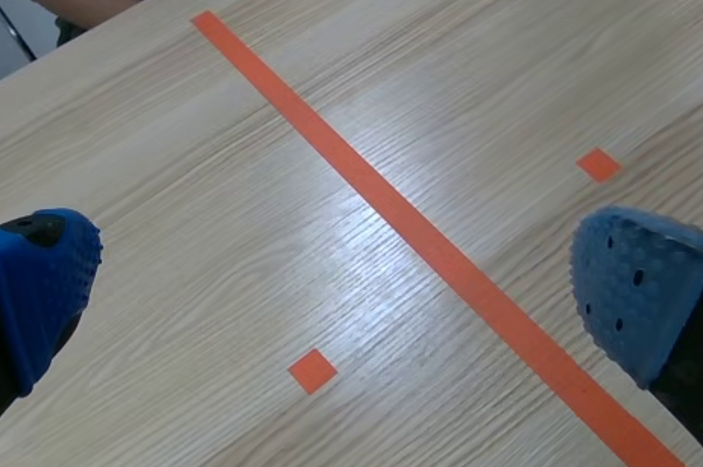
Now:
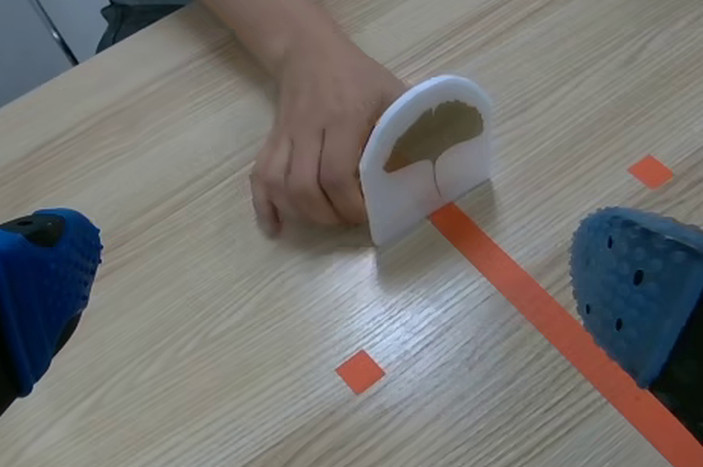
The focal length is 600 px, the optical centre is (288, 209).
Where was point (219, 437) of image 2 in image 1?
[171, 441]
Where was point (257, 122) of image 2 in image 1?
[210, 120]
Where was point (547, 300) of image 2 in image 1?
[497, 295]
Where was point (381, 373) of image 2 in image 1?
[334, 372]
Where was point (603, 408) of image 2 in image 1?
[551, 401]
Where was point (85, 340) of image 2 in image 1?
hidden
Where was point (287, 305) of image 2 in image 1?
[240, 305]
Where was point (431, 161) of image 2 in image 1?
moved
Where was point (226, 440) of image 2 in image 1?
[178, 444]
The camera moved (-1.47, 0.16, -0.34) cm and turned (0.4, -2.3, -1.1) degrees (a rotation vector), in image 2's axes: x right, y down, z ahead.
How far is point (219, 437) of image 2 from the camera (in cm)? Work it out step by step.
In image 1: (171, 441)
Lens distortion: small
Corrected for the turn = (171, 441) rotated by (-0.4, 2.3, 1.1) degrees = (191, 442)
Disparity in x = 191 - 219 = -28 px
Pixels from centre = 191 - 288 = -97 px
Depth = (focal length * move right - pixels from centre * move ahead) / disparity = (600 * (-1.47) - (-97) * (-0.34)) / (-28) = (-882 - 32.98) / (-28) = -914.98 / (-28) = 32.7 cm
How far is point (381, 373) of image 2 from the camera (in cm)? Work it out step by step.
In image 1: (334, 372)
Lens distortion: small
Corrected for the turn = (334, 372) rotated by (-0.4, 2.3, 1.1) degrees = (355, 378)
Disparity in x = 355 - 381 = -26 px
Pixels from centre = 355 - 288 = 67 px
Depth = (focal length * move right - pixels from centre * move ahead) / disparity = (600 * (-1.47) - 67 * (-0.34)) / (-26) = (-882 - (-22.78)) / (-26) = -859.22 / (-26) = 33.0 cm
